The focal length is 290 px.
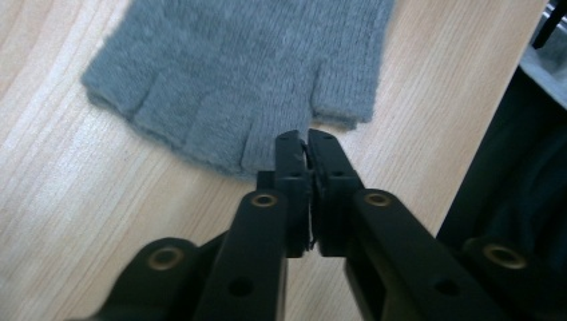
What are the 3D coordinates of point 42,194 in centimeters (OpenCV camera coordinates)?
(-10.3, 1.4, 12.3)

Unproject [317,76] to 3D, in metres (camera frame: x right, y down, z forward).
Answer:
(0.015, -0.038, 0.132)

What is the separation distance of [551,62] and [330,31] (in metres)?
0.146

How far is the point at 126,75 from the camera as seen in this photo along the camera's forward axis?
0.123 m

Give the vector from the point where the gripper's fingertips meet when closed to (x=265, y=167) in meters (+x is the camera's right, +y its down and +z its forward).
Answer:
(-0.017, 0.001, 0.004)

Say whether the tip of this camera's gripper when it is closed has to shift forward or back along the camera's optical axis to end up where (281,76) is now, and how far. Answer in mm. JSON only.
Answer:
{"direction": "forward", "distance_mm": 19}

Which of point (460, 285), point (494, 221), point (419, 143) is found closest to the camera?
point (460, 285)

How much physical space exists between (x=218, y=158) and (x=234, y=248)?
0.072 metres

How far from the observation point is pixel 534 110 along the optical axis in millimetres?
184

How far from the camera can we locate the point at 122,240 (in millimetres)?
127

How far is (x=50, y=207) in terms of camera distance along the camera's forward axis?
0.404ft

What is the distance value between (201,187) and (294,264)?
0.058 m

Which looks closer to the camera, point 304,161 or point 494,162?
point 304,161

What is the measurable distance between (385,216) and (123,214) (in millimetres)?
112

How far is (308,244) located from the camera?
87mm

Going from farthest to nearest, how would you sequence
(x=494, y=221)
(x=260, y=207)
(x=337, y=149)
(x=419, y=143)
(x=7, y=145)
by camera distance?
(x=494, y=221), (x=419, y=143), (x=7, y=145), (x=337, y=149), (x=260, y=207)

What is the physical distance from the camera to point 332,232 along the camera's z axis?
84mm

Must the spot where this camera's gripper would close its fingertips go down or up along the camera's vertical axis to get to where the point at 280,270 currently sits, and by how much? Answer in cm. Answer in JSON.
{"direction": "down", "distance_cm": 1.9}

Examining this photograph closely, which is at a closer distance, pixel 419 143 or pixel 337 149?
pixel 337 149

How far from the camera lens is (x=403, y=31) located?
0.153 m

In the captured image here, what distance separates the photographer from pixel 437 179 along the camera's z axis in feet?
0.505

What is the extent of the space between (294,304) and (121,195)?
0.095m

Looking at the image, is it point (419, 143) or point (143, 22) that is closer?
point (143, 22)

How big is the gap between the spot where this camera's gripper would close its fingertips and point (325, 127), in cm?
3.9

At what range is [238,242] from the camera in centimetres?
6.2

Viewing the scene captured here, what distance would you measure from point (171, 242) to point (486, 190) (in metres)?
0.187

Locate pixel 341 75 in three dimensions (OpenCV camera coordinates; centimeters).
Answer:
(2.7, -3.9, 13.4)
